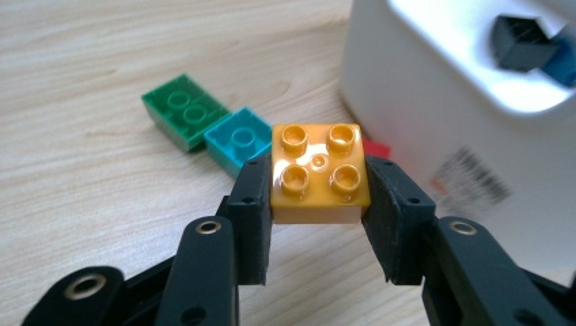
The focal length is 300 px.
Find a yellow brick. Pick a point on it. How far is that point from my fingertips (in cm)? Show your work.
Where the fingertips would meet: pixel (313, 182), depth ≈ 11.4 cm
Yellow brick: pixel (321, 193), depth ≈ 9.0 cm
Ahead = object depth - fingertip depth = 9.0 - 11.4 = -2.4 cm
Right of the fingertips ≈ 0.0 cm
Down from the fingertips ≈ 0.2 cm
Straight-line distance = sqrt(ahead^2 + right^2 + down^2) = sqrt((-2.4)^2 + 0.0^2 + 0.2^2) = 2.4 cm
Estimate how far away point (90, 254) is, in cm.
14.6
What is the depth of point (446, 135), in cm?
12.4
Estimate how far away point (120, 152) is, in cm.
18.0
